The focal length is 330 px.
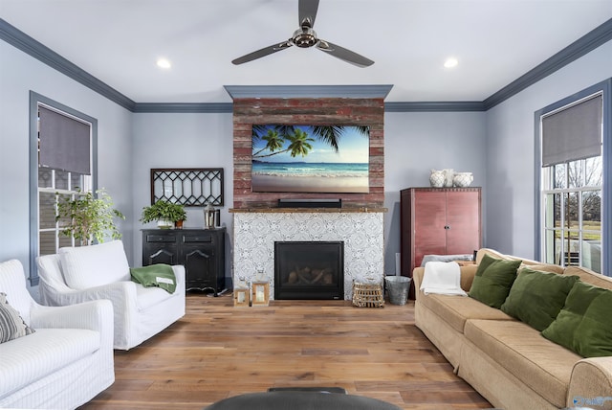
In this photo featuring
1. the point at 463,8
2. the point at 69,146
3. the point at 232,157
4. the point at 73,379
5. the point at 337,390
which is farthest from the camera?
the point at 232,157

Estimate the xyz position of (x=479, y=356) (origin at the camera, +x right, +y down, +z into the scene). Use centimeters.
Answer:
(111, 97, 209)

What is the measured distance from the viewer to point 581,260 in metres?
3.29

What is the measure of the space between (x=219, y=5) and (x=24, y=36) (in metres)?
1.92

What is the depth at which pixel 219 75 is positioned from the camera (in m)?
3.90

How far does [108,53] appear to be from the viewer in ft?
11.0

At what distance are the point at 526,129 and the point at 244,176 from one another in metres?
3.60

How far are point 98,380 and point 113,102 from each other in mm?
3741

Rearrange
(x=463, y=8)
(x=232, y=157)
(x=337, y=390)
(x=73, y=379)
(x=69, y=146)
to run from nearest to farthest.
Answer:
(x=337, y=390), (x=73, y=379), (x=463, y=8), (x=69, y=146), (x=232, y=157)

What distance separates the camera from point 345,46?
321 cm

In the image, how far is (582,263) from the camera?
3.28 m

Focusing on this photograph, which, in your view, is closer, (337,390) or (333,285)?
(337,390)

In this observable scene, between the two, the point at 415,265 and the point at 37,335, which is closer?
the point at 37,335

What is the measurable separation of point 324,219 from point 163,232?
2192 millimetres

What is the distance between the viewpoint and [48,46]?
3.21m

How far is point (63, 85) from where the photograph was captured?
357 cm

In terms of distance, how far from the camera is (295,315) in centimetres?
370

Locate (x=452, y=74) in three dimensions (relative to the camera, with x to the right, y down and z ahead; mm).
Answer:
(1722, -1531, 3855)

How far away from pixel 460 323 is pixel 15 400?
2.62 m

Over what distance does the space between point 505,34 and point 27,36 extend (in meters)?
4.36

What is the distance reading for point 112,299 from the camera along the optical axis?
2648 mm

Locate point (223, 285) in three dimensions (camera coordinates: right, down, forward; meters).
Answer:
(-1.19, 1.16, 4.72)

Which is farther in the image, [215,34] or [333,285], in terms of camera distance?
[333,285]
